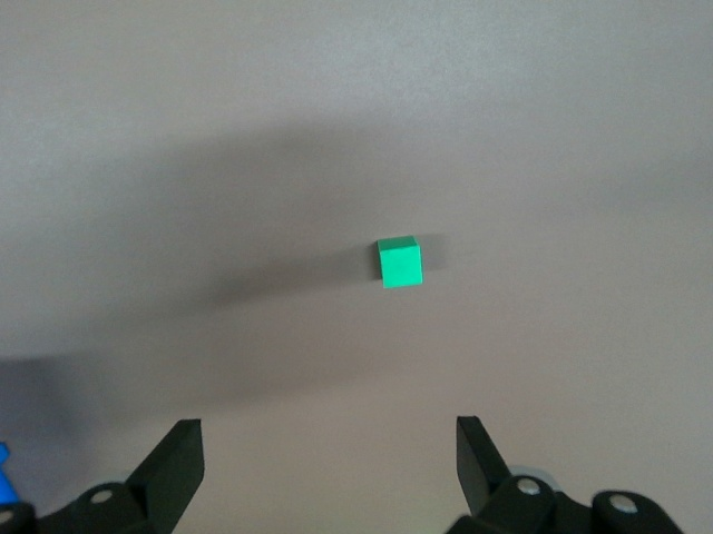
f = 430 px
the green cube offset from fingertips:
1.9 inches right, then 1.9 inches up, then 8.9 inches forward
